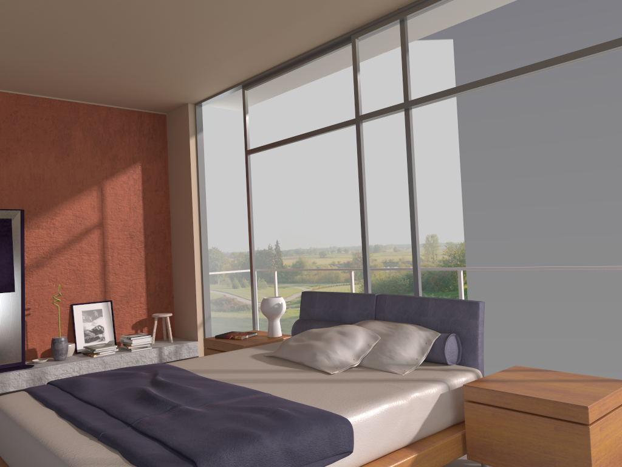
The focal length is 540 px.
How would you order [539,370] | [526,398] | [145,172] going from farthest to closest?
1. [145,172]
2. [539,370]
3. [526,398]

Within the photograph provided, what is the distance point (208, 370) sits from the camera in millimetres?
3429

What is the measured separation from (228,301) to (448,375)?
68.5ft

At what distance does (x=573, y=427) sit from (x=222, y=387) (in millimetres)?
1721

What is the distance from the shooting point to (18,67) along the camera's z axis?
5.09 metres

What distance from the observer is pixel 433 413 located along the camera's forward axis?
9.13ft

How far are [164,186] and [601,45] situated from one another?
17.2ft

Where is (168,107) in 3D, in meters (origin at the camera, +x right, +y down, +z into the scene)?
(-1.78, -1.57, 6.73)

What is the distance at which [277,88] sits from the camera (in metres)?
6.15

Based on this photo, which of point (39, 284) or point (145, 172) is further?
point (145, 172)

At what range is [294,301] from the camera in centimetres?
2340

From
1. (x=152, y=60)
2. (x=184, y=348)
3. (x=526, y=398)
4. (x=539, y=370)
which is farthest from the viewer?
(x=184, y=348)

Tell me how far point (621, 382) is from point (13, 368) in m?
5.19

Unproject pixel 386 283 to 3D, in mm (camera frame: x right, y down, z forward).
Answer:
(3308, 2165, 23562)

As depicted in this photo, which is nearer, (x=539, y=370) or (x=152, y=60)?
(x=539, y=370)

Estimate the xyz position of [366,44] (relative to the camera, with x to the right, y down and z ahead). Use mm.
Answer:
(511, -1734, 4953)

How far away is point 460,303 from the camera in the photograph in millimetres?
3396

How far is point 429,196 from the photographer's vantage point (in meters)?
23.8

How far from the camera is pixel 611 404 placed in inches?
99.0

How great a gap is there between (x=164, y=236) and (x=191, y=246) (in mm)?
547

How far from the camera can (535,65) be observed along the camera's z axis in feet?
11.3

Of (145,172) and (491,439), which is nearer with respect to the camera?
(491,439)

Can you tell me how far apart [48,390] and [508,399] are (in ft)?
8.18
